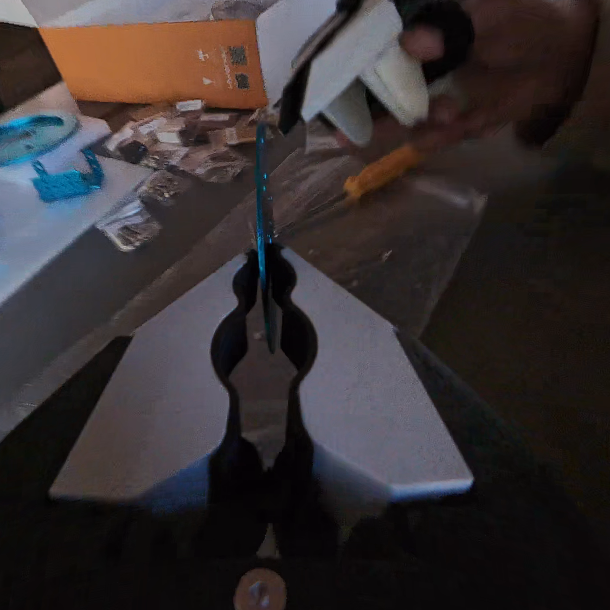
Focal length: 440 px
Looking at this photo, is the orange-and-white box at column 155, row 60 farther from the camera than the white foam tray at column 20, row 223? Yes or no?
yes
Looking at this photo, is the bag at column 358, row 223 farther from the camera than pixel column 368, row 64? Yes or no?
yes
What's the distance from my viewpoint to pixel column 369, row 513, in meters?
0.067 meters
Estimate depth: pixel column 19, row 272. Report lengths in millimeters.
316 millimeters
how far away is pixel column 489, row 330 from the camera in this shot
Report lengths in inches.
9.8 inches
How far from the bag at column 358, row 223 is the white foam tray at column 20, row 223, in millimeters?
287 millimeters
